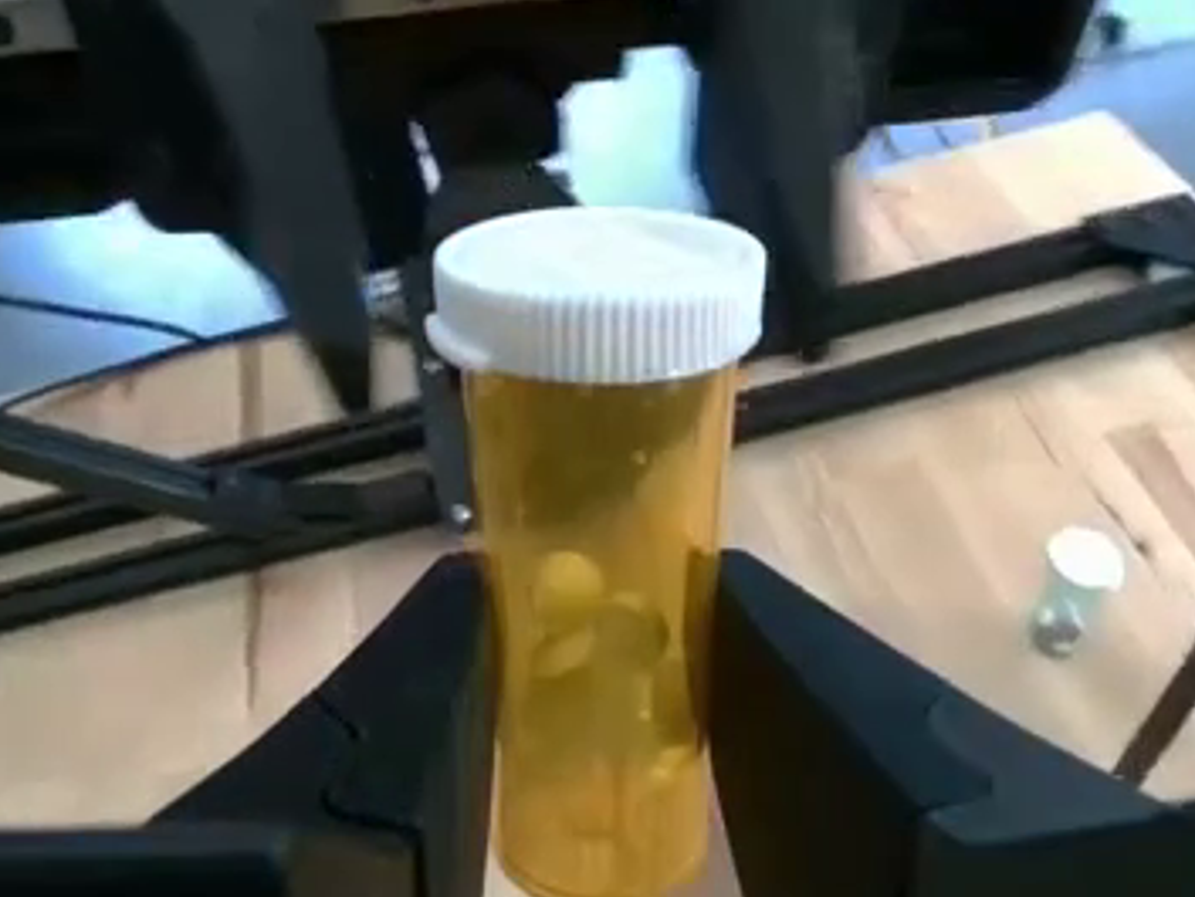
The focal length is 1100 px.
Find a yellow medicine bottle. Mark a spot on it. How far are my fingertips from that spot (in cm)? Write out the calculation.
Where the fingertips would meet: at (605, 597), depth ≈ 10.9 cm
Yellow medicine bottle: at (594, 326), depth ≈ 8.5 cm
Forward = object depth − fingertip depth = 8.5 − 10.9 = -2.4 cm
Right of the fingertips ≈ -0.3 cm
Down from the fingertips ≈ -2.5 cm
Straight-line distance = √(forward² + right² + down²) = √((-2.4)² + (-0.3)² + (-2.5)²) = 3.5 cm
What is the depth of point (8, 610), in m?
0.571
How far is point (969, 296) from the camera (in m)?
0.601
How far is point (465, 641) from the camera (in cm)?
8.4
